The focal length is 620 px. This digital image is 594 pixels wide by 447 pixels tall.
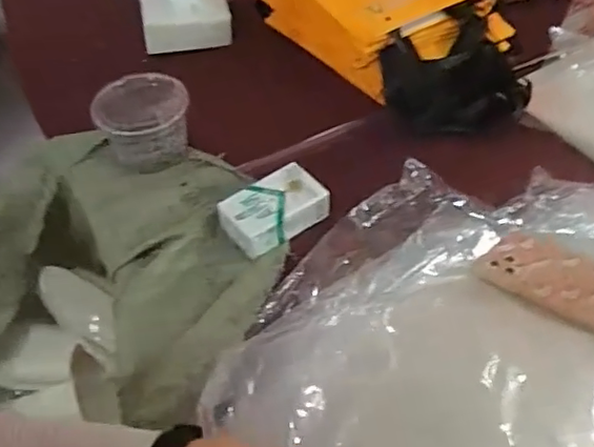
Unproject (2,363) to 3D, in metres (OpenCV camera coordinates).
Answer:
(-0.383, 0.182, 0.803)

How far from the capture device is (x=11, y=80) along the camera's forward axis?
150.2 centimetres

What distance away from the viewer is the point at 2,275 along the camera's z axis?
2.695 ft

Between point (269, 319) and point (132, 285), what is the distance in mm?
158

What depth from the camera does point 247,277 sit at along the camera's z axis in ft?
2.068

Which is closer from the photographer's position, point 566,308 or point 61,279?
point 566,308

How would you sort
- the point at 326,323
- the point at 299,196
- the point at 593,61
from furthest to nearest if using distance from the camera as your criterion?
the point at 593,61
the point at 299,196
the point at 326,323

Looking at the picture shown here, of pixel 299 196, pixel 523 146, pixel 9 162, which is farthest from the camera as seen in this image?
pixel 9 162

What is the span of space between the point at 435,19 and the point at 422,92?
9.0 cm

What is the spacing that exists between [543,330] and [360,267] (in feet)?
0.594

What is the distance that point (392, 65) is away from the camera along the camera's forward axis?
77.5 cm

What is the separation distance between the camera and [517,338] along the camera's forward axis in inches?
21.88

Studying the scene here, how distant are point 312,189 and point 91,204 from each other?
25.7 centimetres

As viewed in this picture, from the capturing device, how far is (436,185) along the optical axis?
0.697 m

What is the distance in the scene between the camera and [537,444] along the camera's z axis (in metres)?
0.482

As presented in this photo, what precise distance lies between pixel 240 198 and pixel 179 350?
0.603 feet

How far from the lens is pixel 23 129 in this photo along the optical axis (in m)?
1.592

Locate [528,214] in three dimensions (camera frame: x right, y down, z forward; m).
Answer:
(0.246, -0.010, 0.659)

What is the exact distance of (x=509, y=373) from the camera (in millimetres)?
527

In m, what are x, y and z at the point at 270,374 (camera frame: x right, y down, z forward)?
(-0.023, 0.130, 0.530)

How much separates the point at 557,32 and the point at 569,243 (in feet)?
1.232

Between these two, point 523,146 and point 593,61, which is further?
point 593,61
